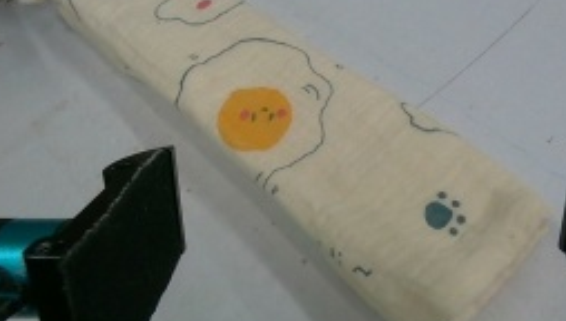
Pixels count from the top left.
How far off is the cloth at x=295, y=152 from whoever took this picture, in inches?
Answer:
7.8 in.
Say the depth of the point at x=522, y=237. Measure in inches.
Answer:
6.2 in.
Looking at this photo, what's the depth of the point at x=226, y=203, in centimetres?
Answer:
22.3 cm.
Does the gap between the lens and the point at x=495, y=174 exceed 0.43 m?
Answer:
No.
